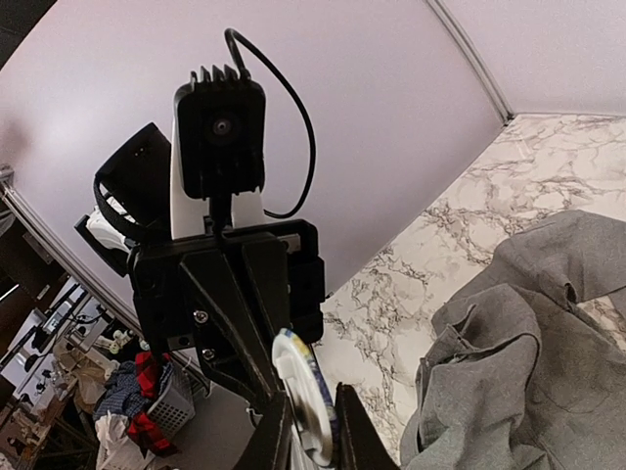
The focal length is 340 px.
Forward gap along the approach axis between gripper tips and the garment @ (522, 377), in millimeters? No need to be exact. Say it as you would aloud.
Sixty-six millimetres.
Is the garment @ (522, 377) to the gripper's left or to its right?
Right.
